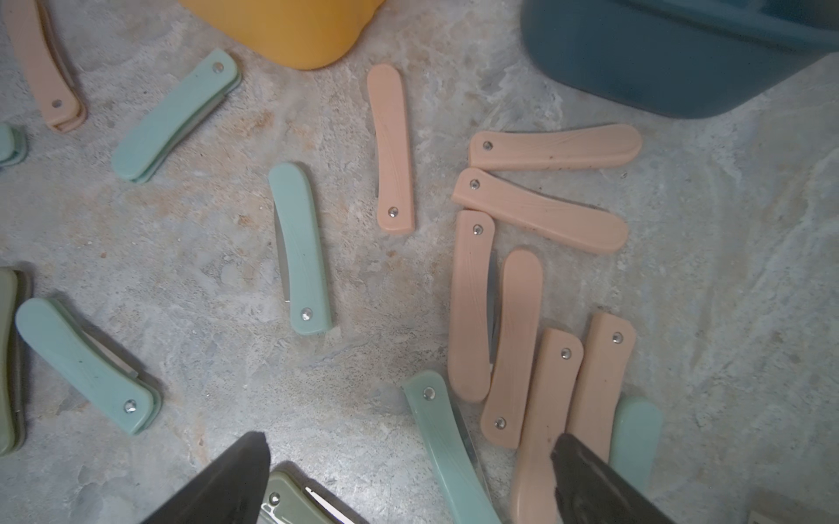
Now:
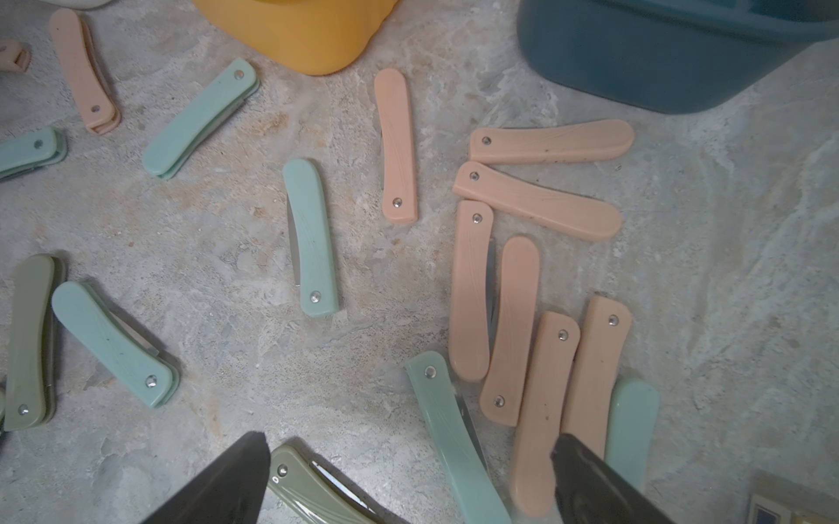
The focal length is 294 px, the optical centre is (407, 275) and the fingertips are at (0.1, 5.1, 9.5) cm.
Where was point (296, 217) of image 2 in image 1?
[285, 226]
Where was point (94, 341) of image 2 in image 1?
[65, 364]
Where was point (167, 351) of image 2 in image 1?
[147, 372]
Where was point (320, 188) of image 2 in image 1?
[310, 195]
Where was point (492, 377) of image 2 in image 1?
[493, 398]
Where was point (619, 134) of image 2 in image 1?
[626, 140]
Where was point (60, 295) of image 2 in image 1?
[25, 313]
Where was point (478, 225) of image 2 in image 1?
[479, 237]
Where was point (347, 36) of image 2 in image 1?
[336, 26]
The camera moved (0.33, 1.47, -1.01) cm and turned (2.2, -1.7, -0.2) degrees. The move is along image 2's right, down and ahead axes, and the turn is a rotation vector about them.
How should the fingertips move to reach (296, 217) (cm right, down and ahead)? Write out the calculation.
Match in image 1: (285, 226)
Lens distortion: small
Without the rotation = (285, 226) rotated by (-2.2, 1.7, 0.2) degrees = (296, 238)
Disparity in y = 238 - 217 = 21 px
Pixels from centre = 238 - 275 = -37 px
Depth = (focal length * move down - pixels from centre * move ahead) / disparity = (294 * 1.47 - (-37) * (-1.01)) / 21 = (432.18 - 37.37) / 21 = 394.81 / 21 = 18.8 cm
Right of the camera: about -7.1 cm
Down from the camera: about -3.5 cm
Offset = (right, down, depth) - fingertips = (-7.1, -3.5, 18.8) - (0.1, 5.1, 9.5) = (-7.2, -8.6, 9.3) cm
Between the fingers? no
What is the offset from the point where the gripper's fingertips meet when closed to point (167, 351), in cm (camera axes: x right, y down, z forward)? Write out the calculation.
Match in image 1: (147, 372)
Lens distortion: small
Without the rotation = (147, 372) rotated by (-2.2, 1.7, 0.2) degrees = (159, 381)
Disparity in y = 381 - 351 = 30 px
Pixels from centre = 381 - 275 = 106 px
Depth = (focal length * move down - pixels from centre * move ahead) / disparity = (294 * 1.47 - 106 * (-1.01)) / 30 = (432.18 - (-107.06)) / 30 = 539.24 / 30 = 18.0 cm
Right of the camera: about -14.7 cm
Down from the camera: about 4.3 cm
Offset = (right, down, depth) - fingertips = (-14.7, 4.3, 18.0) - (0.1, 5.1, 9.5) = (-14.8, -0.8, 8.5) cm
Between the fingers? no
